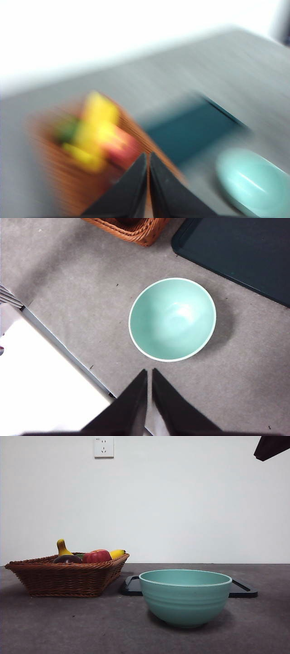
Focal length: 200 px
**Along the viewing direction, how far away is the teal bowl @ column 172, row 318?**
33.2 centimeters.

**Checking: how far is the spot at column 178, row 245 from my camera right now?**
Approximately 36.5 centimeters.

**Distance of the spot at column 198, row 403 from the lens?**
It's roughly 28.4 centimeters from the lens.

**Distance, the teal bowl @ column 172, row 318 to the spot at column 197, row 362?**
They're about 7.9 centimeters apart.

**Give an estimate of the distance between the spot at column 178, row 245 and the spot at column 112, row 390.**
27.3 centimeters

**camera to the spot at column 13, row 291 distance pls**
Looks like 48.2 centimeters.

